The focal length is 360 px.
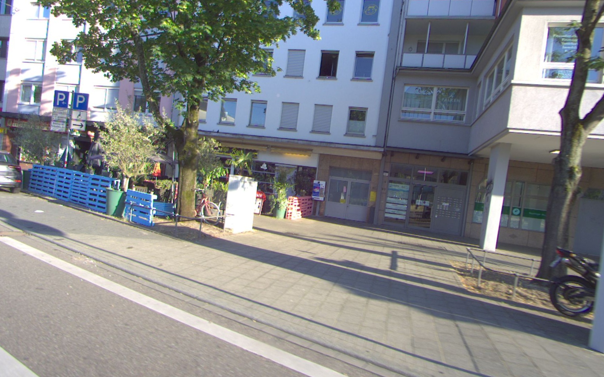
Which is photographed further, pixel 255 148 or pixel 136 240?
pixel 255 148

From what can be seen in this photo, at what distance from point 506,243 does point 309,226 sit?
32.5 ft

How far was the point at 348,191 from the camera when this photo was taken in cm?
2010

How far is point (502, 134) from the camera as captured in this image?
12.4 meters

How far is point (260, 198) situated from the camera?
16.8m

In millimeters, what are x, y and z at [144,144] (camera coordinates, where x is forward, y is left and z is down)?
(10180, 4461, -1195)

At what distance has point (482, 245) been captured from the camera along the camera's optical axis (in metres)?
14.1

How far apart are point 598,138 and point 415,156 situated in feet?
27.9

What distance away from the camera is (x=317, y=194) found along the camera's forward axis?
64.7ft

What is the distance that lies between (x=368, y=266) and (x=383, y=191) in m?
11.8

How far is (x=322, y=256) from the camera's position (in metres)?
8.51

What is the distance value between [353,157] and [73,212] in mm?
13459

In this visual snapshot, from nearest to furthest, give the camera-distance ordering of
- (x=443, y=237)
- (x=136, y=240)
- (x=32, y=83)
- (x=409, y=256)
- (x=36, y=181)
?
(x=136, y=240) → (x=409, y=256) → (x=36, y=181) → (x=443, y=237) → (x=32, y=83)

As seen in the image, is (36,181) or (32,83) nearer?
(36,181)

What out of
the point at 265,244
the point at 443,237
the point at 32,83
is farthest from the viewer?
the point at 32,83

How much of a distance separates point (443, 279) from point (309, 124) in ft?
46.7

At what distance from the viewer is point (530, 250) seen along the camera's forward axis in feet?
52.2

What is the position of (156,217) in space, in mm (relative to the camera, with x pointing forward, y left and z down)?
(10869, 4406, 840)

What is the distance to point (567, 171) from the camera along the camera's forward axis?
25.6 feet

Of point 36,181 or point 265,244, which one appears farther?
point 36,181

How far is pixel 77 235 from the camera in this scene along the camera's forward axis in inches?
296

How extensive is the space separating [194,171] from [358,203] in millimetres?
11496

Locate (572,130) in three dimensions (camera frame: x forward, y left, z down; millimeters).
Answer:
(7776, -5816, -1188)
